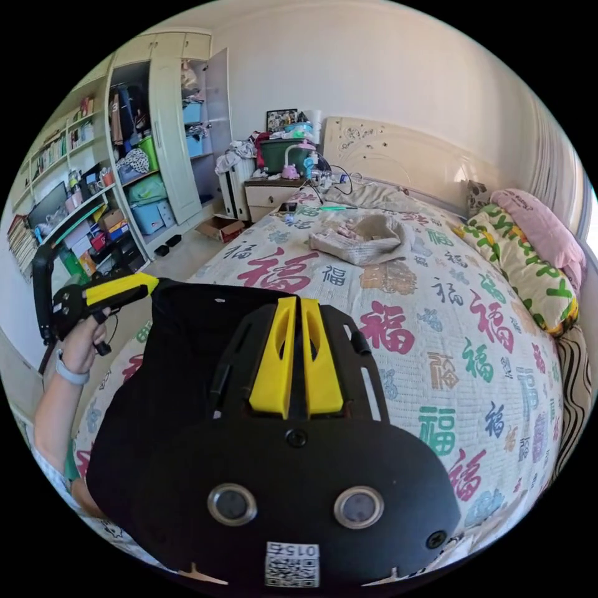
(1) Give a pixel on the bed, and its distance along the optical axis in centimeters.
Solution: [436, 349], 28.2 centimeters
